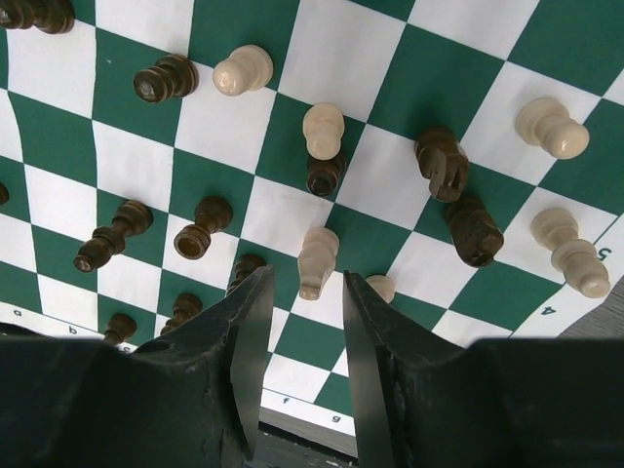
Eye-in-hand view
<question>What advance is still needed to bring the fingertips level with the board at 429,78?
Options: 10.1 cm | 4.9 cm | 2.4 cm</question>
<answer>4.9 cm</answer>
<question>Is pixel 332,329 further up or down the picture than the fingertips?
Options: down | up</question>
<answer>down</answer>
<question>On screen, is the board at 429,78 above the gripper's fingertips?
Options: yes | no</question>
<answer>yes</answer>
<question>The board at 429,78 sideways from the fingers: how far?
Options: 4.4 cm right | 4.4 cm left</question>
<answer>4.4 cm right</answer>
